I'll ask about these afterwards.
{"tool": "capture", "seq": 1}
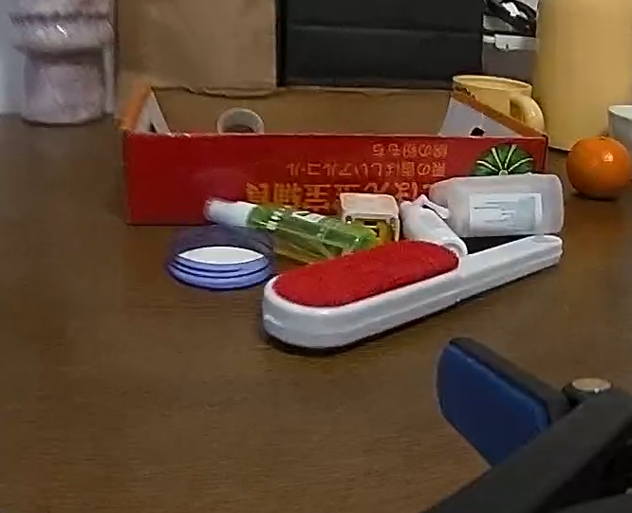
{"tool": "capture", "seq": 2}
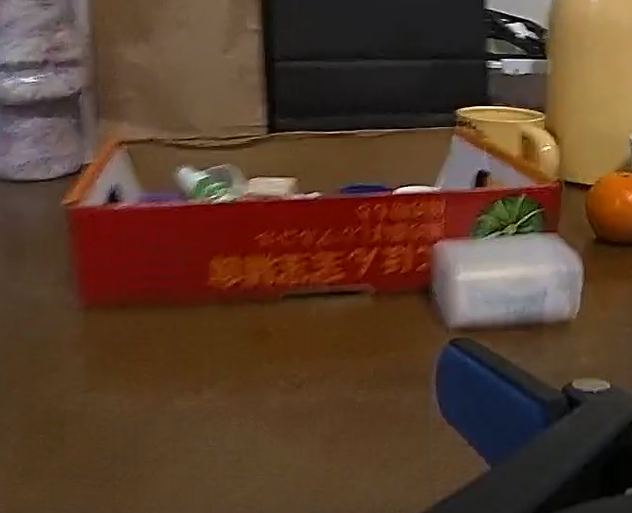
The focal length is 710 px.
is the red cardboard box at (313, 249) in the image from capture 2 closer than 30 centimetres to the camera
no
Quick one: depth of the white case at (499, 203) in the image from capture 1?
48 centimetres
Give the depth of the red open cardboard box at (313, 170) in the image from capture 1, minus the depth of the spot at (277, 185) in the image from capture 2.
-10 centimetres
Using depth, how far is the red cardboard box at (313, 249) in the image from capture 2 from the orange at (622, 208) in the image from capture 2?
27 centimetres
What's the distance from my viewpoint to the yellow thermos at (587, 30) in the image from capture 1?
76 centimetres
